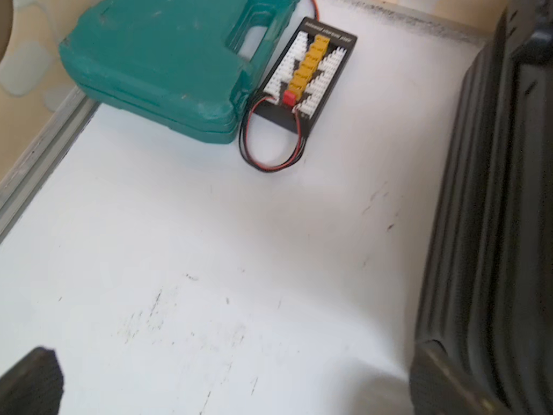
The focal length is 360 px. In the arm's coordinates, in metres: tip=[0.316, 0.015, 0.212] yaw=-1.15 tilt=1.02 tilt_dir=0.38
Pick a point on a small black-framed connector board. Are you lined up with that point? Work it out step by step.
Small black-framed connector board: at (310, 65)
Spot straight below the gripper: (218, 385)
Gap right in the image ≈ 0.091 m
Gap up in the image ≈ 0.268 m
Image right, in the arm's axes = (cos(yaw), sin(yaw)) = (cos(-1.15), sin(-1.15)) = (0.408, -0.913)
Image up, in the arm's axes = (-sin(yaw), cos(yaw)) = (0.913, 0.408)
Move = gap right × image right + gap up × image up = 0.091 × (0.408, -0.913) + 0.268 × (0.913, 0.408) = (0.282, 0.026) m
Goal = tip + move = (0.316, 0.015) + (0.282, 0.026) = (0.598, 0.041) m
Distance to move = √(0.282² + 0.026²) = 0.283 m
Lined up (within 0.02 m)? 0.283 ≥ 0.02, so no
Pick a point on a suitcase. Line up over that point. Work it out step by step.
Suitcase: at (149, 50)
Spot straight below the gripper: (218, 385)
Gap right in the image ≈ -0.071 m
Gap up in the image ≈ 0.257 m
Image right, in the arm's axes = (cos(yaw), sin(yaw)) = (cos(-1.15), sin(-1.15)) = (0.408, -0.913)
Image up, in the arm's axes = (-sin(yaw), cos(yaw)) = (0.913, 0.408)
Move = gap right × image right + gap up × image up = -0.071 × (0.408, -0.913) + 0.257 × (0.913, 0.408) = (0.206, 0.170) m
Goal = tip + move = (0.316, 0.015) + (0.206, 0.170) = (0.522, 0.185) m
Distance to move = √(0.206² + 0.170²) = 0.267 m
Lined up before the move (within 0.02 m)? 0.267 ≥ 0.02, so no
